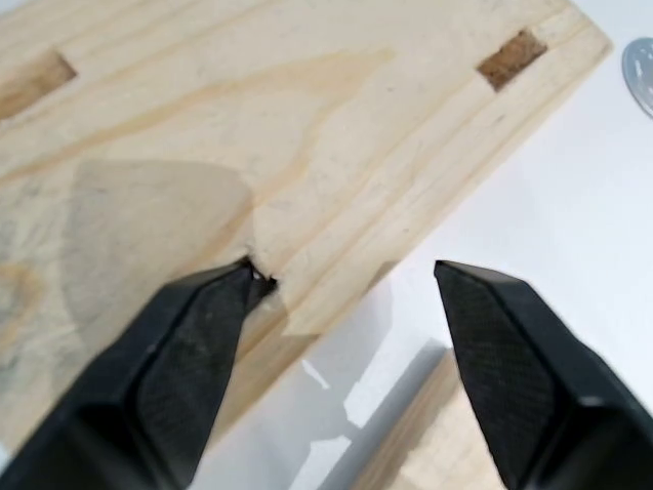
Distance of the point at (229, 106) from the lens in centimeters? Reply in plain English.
The point at (229, 106) has a depth from the camera of 11.8 cm.
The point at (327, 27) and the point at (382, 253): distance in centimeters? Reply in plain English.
The real-world distance between the point at (327, 27) and the point at (382, 253) is approximately 9.6 cm.
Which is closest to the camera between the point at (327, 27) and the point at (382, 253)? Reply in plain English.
Comparing the point at (327, 27) and the point at (382, 253), the smaller distance from the camera belongs to the point at (382, 253).
